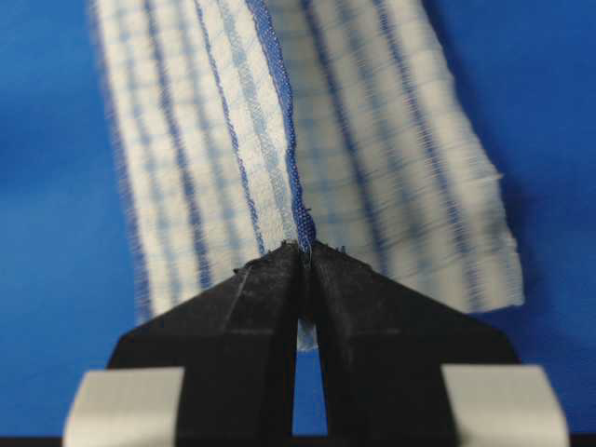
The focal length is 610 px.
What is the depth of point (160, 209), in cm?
23.9
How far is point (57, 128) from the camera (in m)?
0.27
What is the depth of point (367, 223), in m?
0.22
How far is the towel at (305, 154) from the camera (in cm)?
24.2
